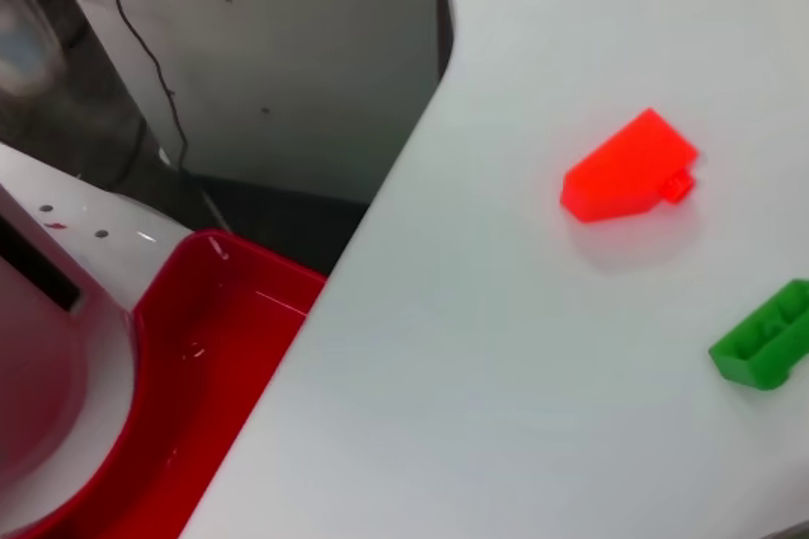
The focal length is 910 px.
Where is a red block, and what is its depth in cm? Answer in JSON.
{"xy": [628, 168], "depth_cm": 24.2}
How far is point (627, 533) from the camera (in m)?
0.221
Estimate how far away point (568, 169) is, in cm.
25.8
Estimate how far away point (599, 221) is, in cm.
25.2
